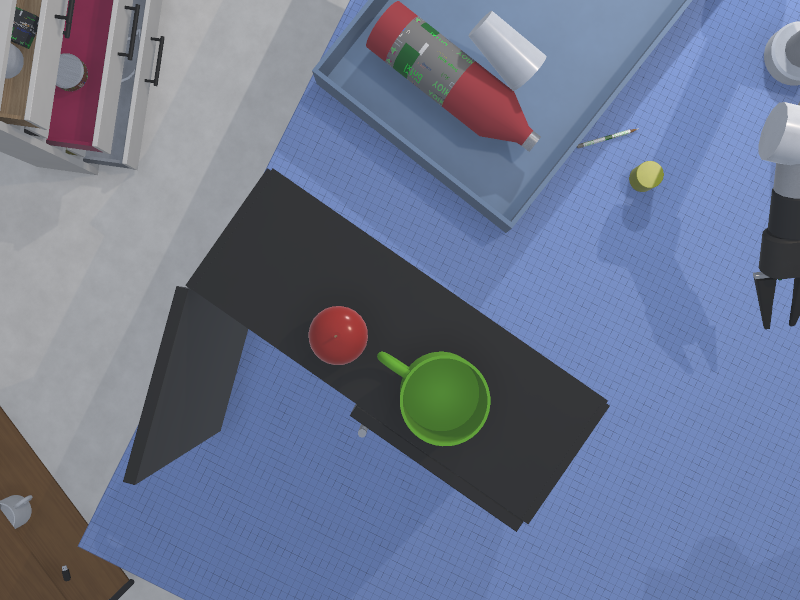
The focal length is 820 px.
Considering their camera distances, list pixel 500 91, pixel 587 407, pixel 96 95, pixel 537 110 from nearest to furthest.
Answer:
pixel 587 407, pixel 500 91, pixel 537 110, pixel 96 95

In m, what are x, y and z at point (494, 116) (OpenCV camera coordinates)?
(0.147, -0.285, 1.276)

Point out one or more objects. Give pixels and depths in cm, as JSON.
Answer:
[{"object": "cup", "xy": [506, 50], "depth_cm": 124.5}, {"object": "bottle", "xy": [449, 76], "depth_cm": 127.4}]

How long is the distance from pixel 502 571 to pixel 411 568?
149 mm

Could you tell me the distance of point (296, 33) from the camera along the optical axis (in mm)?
2255

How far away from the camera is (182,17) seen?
7.401 ft

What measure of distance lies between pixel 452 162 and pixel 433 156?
33mm

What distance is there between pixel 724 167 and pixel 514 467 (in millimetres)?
731

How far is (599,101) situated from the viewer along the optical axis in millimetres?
1360

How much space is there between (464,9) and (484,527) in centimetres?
85.7

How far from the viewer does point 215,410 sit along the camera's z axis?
1.259 metres

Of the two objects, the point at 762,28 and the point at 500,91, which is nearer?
the point at 500,91

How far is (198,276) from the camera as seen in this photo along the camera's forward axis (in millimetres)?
917

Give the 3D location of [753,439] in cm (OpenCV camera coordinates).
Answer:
(58.2, 23.0, 135.1)

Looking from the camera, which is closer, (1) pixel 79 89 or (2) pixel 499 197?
(2) pixel 499 197

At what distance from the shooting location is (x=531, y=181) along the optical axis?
53.45 inches

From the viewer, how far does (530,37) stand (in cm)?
136.3

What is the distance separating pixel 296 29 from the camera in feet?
7.398
